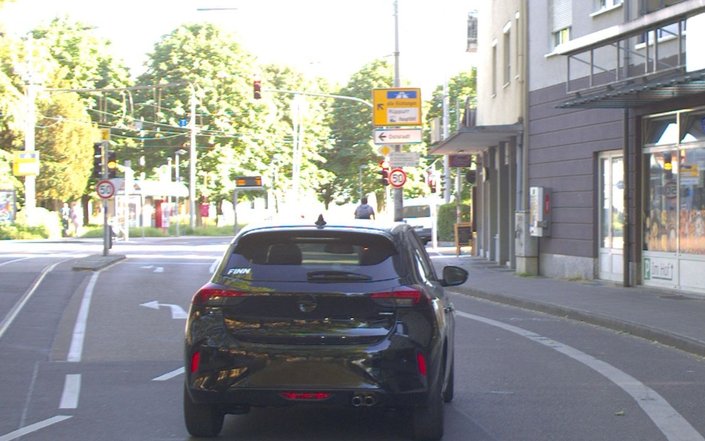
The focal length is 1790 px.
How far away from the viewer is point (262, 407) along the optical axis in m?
10.9

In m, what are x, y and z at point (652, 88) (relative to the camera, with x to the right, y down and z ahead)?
(4.52, -1.98, 26.96)

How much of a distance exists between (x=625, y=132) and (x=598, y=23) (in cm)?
287

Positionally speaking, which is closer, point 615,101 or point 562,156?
point 615,101

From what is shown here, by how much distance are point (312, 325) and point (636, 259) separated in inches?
890

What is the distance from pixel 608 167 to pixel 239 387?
79.0 feet

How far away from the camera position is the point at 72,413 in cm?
1354

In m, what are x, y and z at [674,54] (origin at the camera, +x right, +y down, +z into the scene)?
(5.45, -2.79, 30.29)

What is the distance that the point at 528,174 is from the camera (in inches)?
1683

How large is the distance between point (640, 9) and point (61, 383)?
1863cm

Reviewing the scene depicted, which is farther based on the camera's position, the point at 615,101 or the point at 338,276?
the point at 615,101

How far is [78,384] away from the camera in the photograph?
15.7 m

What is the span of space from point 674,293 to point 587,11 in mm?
8283

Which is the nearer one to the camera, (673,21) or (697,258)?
(673,21)

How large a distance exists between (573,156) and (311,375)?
26567mm

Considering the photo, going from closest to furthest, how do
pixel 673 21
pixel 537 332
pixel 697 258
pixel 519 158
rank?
pixel 537 332 < pixel 673 21 < pixel 697 258 < pixel 519 158

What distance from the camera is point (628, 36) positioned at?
2798 centimetres

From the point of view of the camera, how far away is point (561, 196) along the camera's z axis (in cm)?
3698

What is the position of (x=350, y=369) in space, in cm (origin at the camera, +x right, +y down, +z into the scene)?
(-1, 88, 1073)

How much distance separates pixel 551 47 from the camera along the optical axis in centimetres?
3878

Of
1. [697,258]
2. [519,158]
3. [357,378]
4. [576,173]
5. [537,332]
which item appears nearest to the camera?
[357,378]

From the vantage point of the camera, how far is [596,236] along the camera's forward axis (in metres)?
35.1

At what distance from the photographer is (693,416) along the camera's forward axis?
13.7 metres
